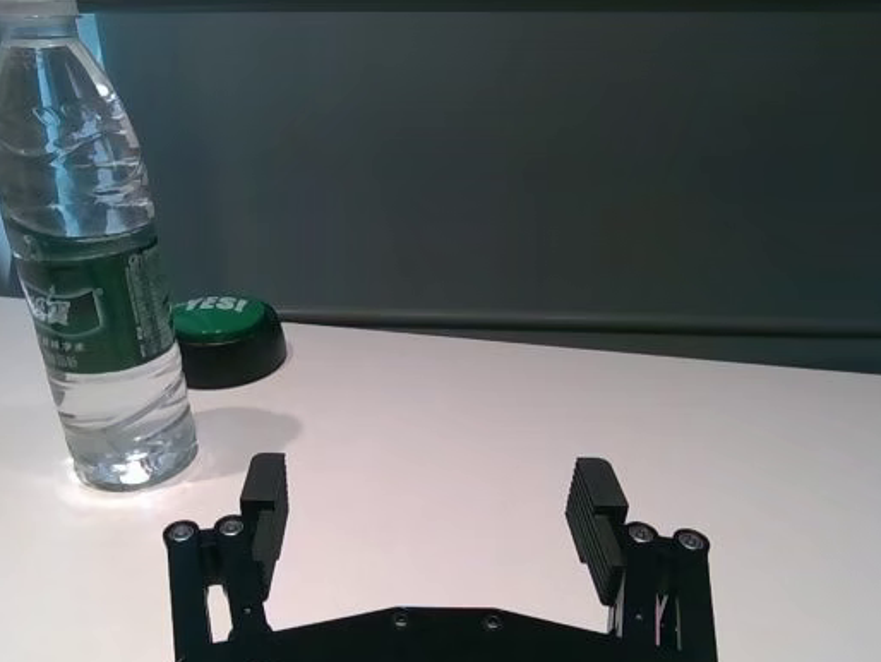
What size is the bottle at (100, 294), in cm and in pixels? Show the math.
Physical span ~ 20.2 cm
Opposite edges: (26, 18), (151, 482)
Apparent span = sqrt((151 - 26)**2 + (482 - 18)**2) = 481 px
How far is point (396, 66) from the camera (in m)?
0.871
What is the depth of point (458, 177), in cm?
93.9
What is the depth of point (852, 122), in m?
0.860
